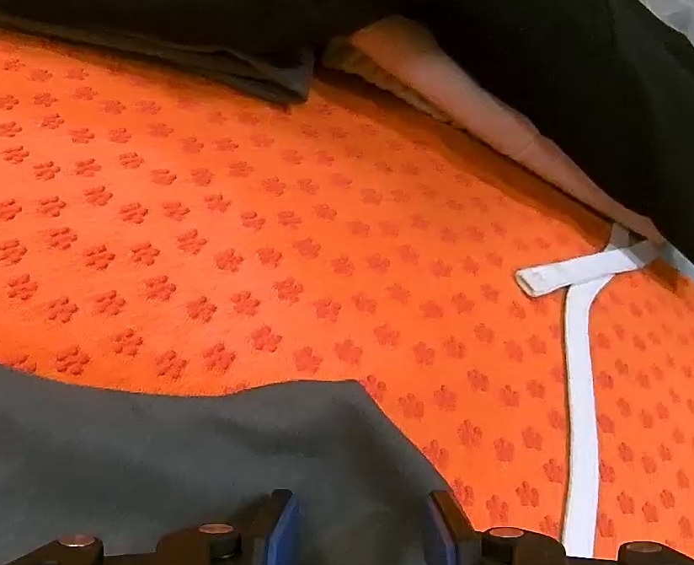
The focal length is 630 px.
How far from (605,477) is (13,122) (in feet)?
1.043

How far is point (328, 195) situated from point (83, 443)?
0.184 meters

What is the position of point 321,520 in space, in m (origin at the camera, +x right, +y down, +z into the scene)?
(-0.007, 0.066, 0.166)

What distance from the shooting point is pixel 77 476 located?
15.1 centimetres

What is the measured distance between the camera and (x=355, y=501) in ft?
0.566

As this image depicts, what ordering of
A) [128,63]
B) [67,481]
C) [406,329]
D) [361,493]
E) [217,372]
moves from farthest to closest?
[128,63] → [406,329] → [217,372] → [361,493] → [67,481]

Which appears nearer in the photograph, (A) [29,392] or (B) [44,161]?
(A) [29,392]

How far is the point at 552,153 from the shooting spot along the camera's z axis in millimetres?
375

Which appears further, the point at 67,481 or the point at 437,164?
the point at 437,164

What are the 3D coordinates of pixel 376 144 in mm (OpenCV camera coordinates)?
(16, -78, 353)

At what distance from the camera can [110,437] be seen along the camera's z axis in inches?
6.20

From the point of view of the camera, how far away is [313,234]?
285mm

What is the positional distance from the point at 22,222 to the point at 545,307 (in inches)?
10.11

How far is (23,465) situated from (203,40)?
0.229 metres

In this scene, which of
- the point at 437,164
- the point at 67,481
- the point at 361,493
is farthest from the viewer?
the point at 437,164

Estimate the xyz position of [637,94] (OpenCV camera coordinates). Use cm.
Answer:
(17.4, -11.7, 34.3)

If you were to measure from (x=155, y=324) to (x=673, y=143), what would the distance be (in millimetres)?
322

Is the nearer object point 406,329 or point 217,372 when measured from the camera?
point 217,372

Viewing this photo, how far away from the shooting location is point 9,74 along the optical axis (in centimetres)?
27.1

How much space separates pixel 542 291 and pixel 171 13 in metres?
0.241

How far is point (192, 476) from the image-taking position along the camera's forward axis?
6.24 inches

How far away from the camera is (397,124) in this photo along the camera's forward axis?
379 millimetres

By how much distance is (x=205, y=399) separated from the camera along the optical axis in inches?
6.83
